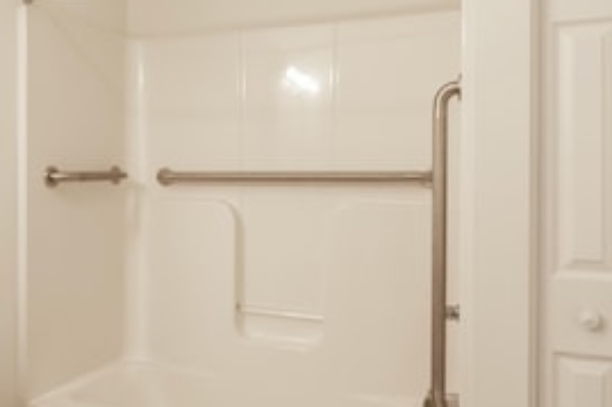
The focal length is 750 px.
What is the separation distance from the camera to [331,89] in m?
2.98

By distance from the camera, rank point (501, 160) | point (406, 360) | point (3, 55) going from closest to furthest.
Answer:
point (501, 160)
point (3, 55)
point (406, 360)

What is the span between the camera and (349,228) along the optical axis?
2948mm

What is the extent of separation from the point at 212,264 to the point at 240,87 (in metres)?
0.74

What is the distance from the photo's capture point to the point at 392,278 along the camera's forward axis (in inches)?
114

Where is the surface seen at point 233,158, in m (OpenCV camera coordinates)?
(-0.31, -0.19, 3.09)

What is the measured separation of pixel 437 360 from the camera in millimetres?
2149

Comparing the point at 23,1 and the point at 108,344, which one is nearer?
the point at 23,1

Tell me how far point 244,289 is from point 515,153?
57.8 inches

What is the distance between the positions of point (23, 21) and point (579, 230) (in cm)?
183

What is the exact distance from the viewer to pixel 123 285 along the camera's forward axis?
3193 millimetres

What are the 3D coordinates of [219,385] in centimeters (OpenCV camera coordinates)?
(-36, 74, 305)

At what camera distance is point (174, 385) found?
10.1 ft

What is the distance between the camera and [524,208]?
192 cm

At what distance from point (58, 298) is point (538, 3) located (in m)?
1.85

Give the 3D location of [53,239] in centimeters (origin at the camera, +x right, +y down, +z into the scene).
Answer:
(-94, 14, 267)

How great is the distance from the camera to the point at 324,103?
2990mm

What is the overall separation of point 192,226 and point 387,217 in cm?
80

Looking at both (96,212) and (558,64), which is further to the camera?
(96,212)

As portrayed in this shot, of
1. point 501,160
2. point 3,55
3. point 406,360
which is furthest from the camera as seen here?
point 406,360

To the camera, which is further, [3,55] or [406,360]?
[406,360]

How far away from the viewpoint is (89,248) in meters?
2.91

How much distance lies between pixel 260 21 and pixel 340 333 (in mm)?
1272
